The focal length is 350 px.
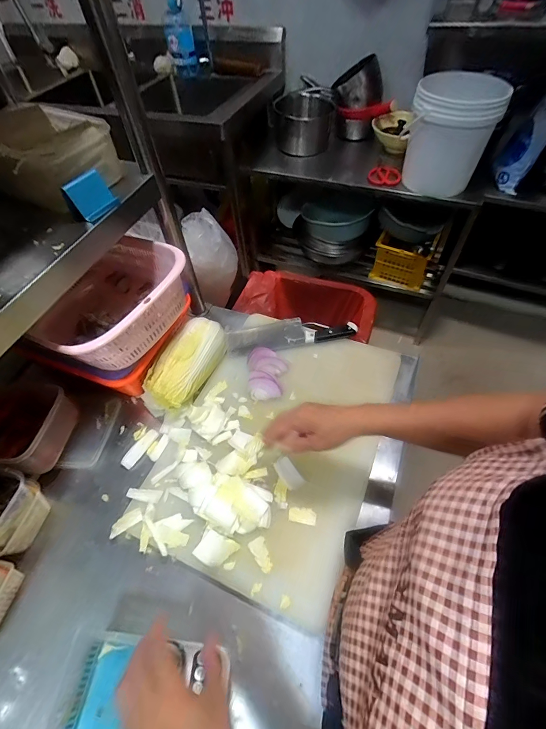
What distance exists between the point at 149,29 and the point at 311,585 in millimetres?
2914

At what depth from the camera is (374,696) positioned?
22.8 cm

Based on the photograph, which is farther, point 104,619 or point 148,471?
point 148,471

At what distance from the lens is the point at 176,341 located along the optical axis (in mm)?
672

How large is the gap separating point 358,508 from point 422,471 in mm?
205

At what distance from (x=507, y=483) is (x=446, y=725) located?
138 mm

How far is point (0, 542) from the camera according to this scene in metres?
0.507

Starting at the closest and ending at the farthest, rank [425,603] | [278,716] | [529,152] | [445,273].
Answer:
[425,603] → [278,716] → [529,152] → [445,273]

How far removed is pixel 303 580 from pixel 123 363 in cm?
44.0

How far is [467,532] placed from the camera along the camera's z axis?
23.5cm

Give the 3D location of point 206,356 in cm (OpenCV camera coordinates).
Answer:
(-12.8, -1.6, 66.8)

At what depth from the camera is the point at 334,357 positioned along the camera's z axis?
0.746 meters

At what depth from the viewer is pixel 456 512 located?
0.816 ft

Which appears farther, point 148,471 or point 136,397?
point 136,397

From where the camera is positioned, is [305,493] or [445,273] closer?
[305,493]

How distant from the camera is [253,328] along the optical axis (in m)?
0.793

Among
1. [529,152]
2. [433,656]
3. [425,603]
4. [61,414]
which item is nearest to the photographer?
[433,656]

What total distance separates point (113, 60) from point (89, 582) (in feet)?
2.528

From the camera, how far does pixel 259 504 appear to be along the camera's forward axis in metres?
0.546

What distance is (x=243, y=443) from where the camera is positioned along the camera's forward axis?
24.16 inches

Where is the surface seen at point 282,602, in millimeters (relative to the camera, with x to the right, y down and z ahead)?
(12, 326, 479)

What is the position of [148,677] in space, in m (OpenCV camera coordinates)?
(-0.115, 0.287, 0.320)

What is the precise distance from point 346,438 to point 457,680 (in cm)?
30.0
